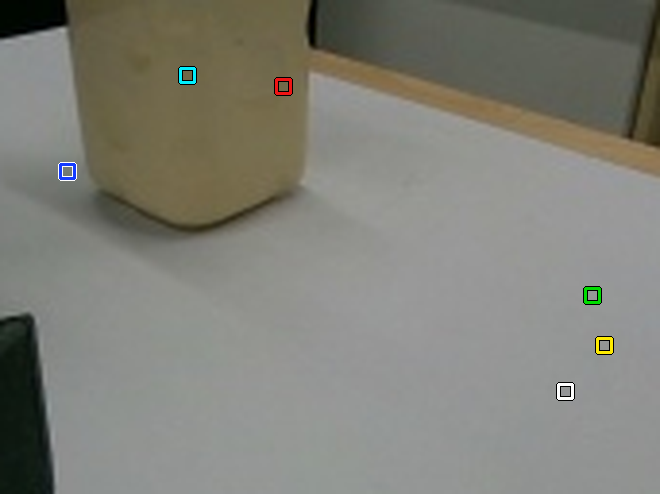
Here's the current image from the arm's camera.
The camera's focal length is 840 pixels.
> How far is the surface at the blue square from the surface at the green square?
The segment joining the surface at the blue square and the surface at the green square has a length of 10.0 inches.
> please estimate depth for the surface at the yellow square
Along the camera's viewing axis, the surface at the yellow square is 11.6 inches out.
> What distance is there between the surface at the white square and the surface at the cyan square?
The surface at the white square and the surface at the cyan square sit about 7.2 inches from each other.
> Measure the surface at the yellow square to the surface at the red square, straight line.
The direct distance between the surface at the yellow square and the surface at the red square works out to 6.6 inches.
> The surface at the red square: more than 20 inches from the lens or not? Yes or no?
no
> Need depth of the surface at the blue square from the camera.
Measured from the camera, the surface at the blue square is 16.4 inches away.
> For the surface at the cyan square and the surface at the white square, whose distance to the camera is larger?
In terms of distance to the camera, between the surface at the cyan square and the surface at the white square the larger belongs to the surface at the cyan square.
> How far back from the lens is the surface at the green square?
Measured from the camera, the surface at the green square is 12.8 inches away.
